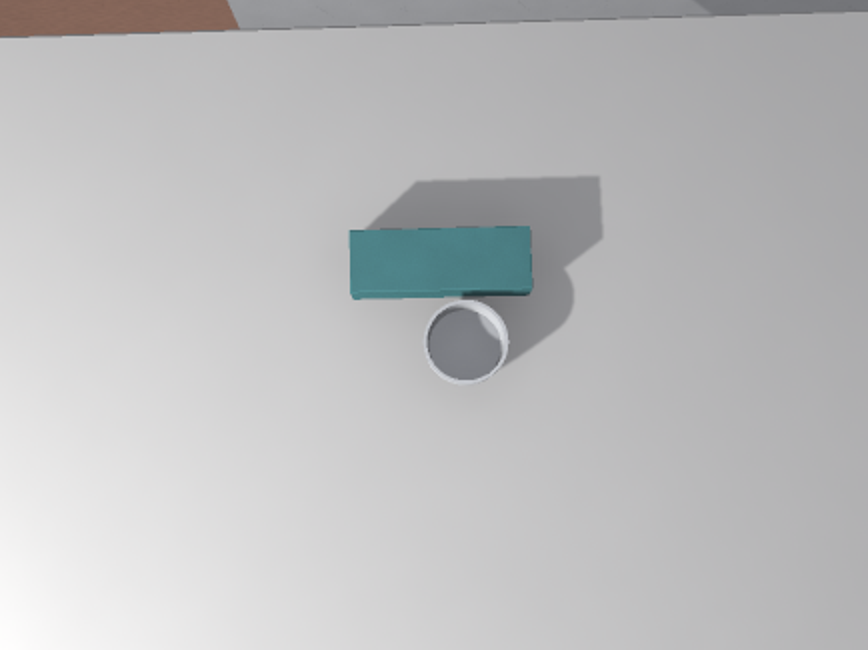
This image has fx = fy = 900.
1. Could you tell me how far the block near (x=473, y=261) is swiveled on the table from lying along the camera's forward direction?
90 degrees
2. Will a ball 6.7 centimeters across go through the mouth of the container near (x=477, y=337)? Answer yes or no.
no
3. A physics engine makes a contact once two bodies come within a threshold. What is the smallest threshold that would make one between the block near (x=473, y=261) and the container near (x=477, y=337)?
0.4 centimeters
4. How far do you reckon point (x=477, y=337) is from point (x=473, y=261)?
3.4 centimeters
